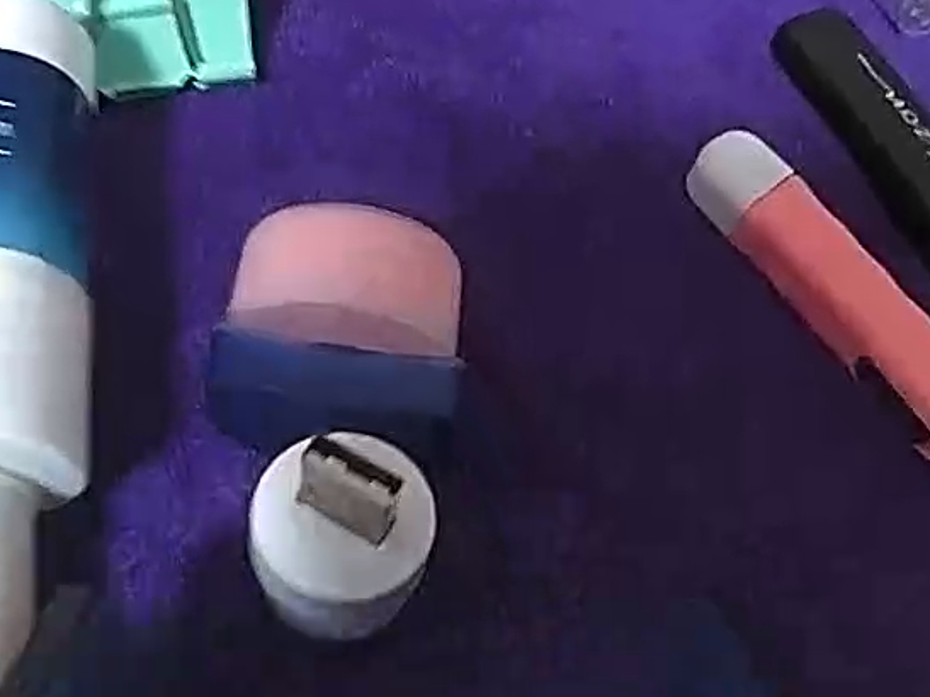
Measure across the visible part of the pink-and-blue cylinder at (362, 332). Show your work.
Actual size ≈ 3.4 cm
Edges: (223, 321), (458, 340)
Size in pixels = sqrt((458 - 223)^2 + (340 - 321)^2) = 236 px
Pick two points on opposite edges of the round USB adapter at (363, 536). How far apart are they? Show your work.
Actual size ≈ 2.3 cm
Edges: (249, 536), (434, 536)
Size in pixels = 434 - 249 = 185 px
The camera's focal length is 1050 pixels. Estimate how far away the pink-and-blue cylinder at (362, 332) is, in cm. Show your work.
Depth = focal length * actual size / size in pixels = 1050 * 3.4 / 236 = 15.1 cm
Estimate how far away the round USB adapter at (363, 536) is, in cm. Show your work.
Depth = focal length * actual size / size in pixels = 1050 * 2.3 / 185 = 13.1 cm
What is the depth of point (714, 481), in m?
0.161
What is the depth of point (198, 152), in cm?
17.8
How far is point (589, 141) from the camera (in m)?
0.189
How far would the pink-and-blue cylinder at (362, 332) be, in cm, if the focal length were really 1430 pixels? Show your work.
Depth = focal length * actual size / size in pixels = 1430 * 3.4 / 236 = 20.6 cm
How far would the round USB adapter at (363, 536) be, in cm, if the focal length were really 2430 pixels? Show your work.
Depth = focal length * actual size / size in pixels = 2430 * 2.3 / 185 = 30.2 cm
